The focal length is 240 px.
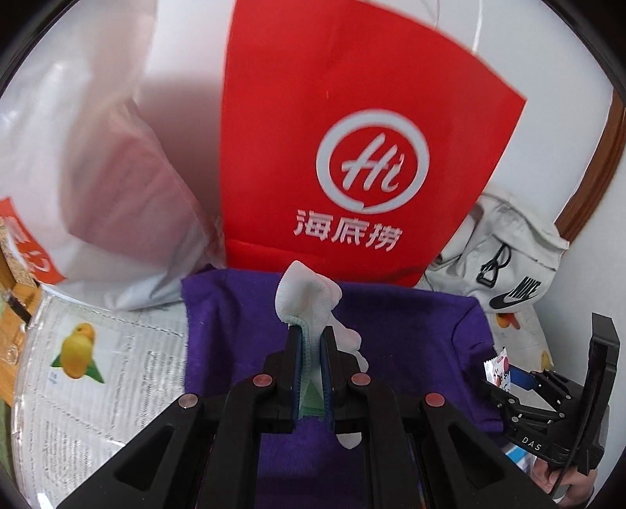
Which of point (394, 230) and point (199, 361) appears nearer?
point (199, 361)

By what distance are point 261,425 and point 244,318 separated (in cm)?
16.2

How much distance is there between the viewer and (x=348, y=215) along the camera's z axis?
195 millimetres

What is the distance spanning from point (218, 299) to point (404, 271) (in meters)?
0.19

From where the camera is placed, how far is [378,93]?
0.382 feet

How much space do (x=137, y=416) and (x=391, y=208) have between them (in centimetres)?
28.8

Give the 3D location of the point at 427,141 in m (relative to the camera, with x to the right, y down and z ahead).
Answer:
(0.085, -0.094, 0.139)

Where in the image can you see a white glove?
[310,298]

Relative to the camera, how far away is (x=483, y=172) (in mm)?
154

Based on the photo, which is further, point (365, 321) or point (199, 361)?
point (365, 321)

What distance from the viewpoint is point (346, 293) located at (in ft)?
0.79

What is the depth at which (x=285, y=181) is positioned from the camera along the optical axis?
0.17 metres

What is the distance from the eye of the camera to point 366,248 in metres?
0.22

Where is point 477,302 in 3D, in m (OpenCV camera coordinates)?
(0.232, 0.042, 0.271)

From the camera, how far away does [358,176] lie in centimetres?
16.6

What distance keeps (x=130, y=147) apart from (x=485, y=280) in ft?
1.29

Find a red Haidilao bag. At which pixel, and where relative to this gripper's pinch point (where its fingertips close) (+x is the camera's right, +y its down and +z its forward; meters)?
(332, 137), offset (0.016, -0.125, 0.012)

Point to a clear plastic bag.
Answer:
[98, 176]

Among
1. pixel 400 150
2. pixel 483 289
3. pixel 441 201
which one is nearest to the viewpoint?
pixel 400 150

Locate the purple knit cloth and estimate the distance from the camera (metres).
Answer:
(411,345), 0.250 metres

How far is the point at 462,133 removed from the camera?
13.0 cm
